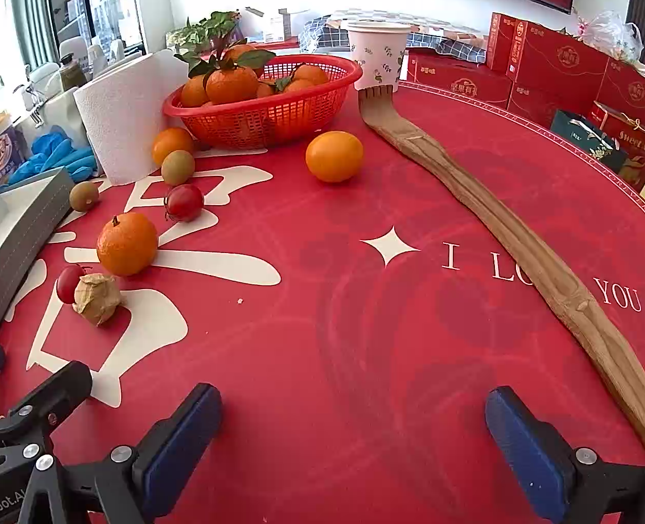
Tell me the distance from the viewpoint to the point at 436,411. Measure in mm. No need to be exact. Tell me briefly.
About 102 millimetres.

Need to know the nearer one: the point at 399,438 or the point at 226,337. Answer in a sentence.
The point at 399,438 is the nearer one.

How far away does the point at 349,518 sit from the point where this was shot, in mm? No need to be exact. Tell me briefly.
Depth: 79 millimetres.

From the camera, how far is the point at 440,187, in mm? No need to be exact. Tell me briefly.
Close to 193 millimetres.

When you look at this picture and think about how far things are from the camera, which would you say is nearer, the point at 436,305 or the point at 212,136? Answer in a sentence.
The point at 436,305 is nearer.

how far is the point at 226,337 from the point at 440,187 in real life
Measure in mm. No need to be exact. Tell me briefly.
Somewhere around 156 millimetres.

